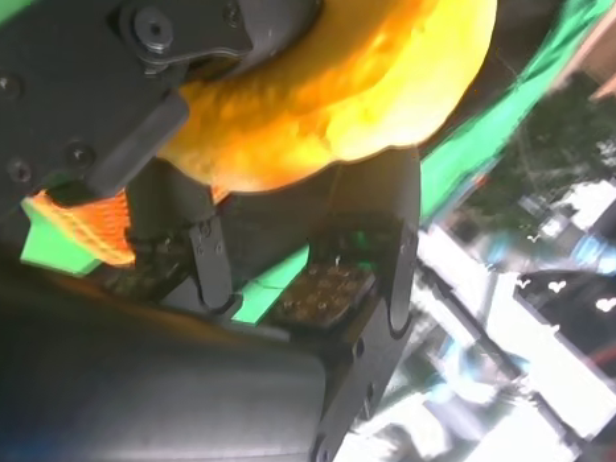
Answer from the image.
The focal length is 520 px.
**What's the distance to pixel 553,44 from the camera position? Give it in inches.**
Approx. 41.6 in

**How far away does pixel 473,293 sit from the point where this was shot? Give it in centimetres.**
Approx. 181.9 cm

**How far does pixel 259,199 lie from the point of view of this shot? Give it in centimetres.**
Approx. 92.5 cm

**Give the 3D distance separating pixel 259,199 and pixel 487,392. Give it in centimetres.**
Approx. 110.6 cm

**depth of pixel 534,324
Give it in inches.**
Approx. 72.7 in

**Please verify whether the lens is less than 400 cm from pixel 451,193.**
Yep

